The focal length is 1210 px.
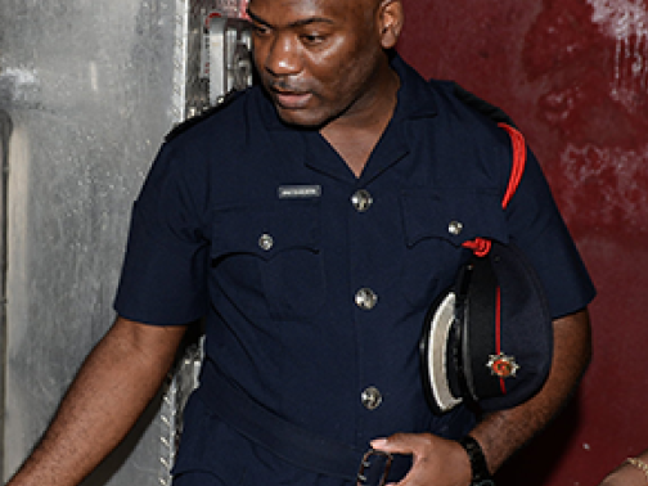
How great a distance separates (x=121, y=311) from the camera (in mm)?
2195

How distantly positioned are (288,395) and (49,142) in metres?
1.00

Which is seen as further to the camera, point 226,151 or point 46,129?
point 46,129

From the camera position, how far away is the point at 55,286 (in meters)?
2.78

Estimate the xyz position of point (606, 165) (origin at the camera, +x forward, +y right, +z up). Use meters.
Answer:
(3.74, 0.83, 0.23)

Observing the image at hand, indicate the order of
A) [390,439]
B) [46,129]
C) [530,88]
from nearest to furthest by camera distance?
1. [390,439]
2. [46,129]
3. [530,88]

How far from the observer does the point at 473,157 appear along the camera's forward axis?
220 cm

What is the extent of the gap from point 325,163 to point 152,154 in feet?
2.23

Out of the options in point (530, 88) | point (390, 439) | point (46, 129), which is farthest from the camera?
point (530, 88)

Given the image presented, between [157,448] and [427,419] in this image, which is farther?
[157,448]

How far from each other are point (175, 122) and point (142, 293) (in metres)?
0.61

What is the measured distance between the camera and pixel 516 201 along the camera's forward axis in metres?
2.20

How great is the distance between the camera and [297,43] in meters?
2.03

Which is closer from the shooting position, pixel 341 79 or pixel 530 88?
pixel 341 79

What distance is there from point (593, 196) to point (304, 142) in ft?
5.89

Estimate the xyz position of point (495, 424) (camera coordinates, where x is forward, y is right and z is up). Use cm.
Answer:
(215, 29, -32)

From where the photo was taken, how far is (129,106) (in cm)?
269

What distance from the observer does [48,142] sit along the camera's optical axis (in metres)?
2.75

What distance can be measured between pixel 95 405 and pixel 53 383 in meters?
0.67

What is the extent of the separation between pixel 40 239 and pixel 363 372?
104 cm

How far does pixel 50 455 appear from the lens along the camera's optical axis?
6.91 feet

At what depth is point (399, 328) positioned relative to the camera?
2086mm

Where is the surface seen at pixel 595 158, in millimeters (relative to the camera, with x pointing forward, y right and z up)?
(3739, 803, 251)
